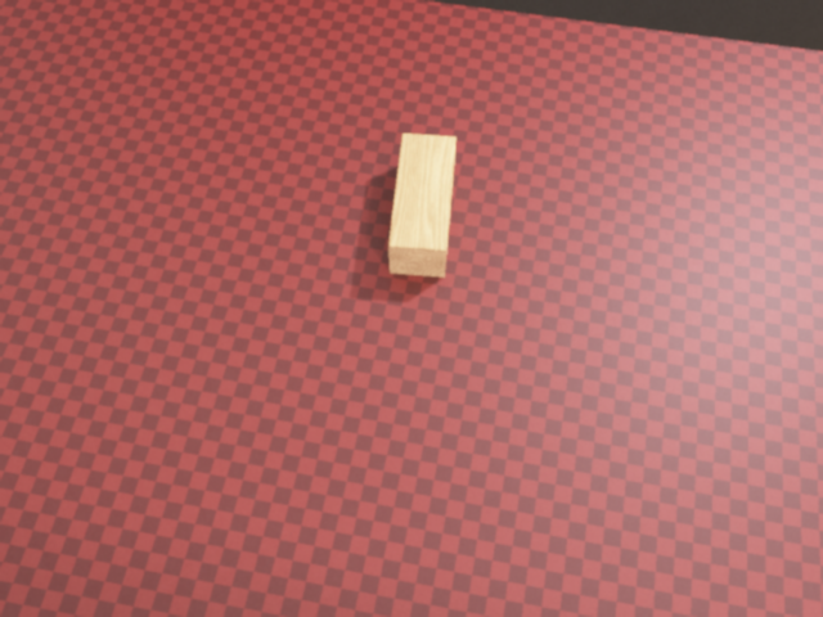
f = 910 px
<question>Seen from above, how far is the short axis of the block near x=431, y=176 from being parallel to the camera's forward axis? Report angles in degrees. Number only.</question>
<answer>85</answer>
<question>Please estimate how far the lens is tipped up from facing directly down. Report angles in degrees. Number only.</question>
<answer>28</answer>
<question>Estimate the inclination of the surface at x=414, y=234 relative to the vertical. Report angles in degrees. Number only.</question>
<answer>90</answer>
